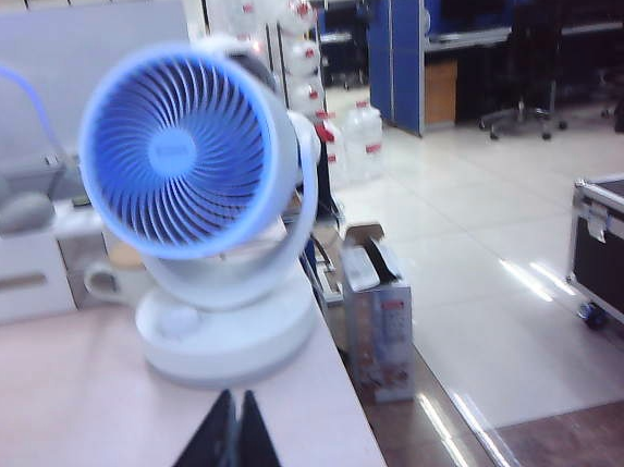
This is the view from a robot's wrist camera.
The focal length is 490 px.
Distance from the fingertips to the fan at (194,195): 0.368 m.
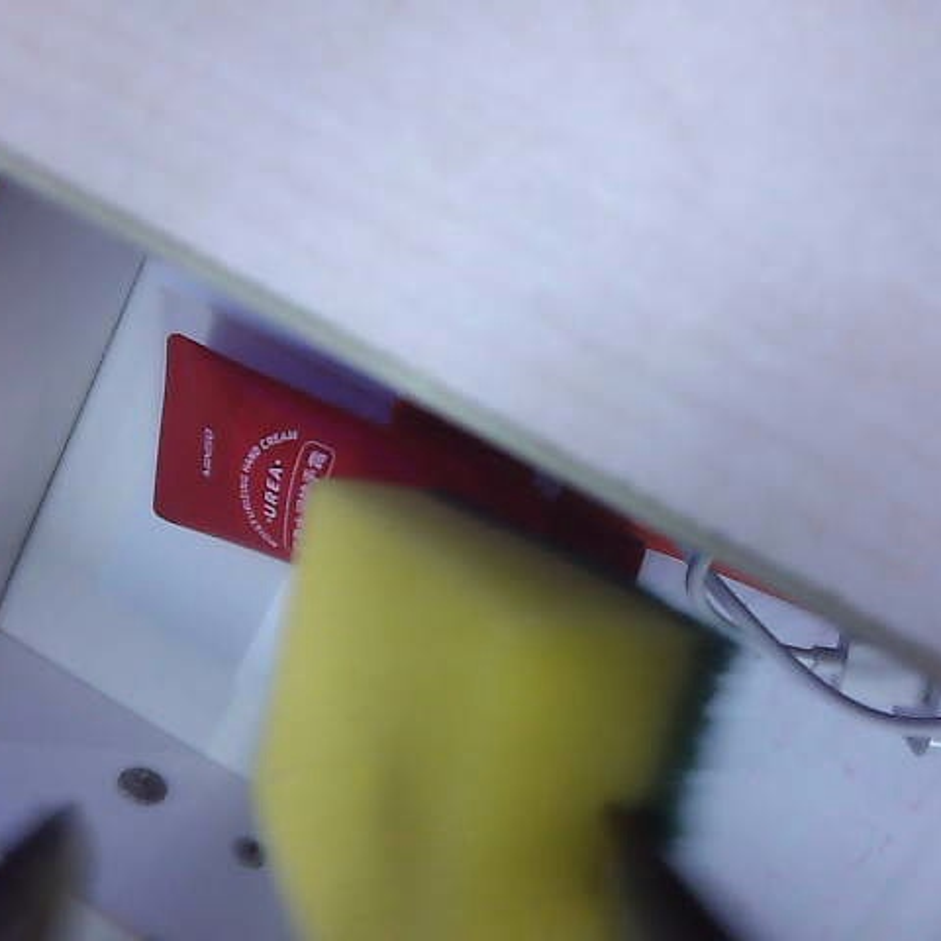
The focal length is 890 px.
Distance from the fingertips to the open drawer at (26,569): 0.183 m.
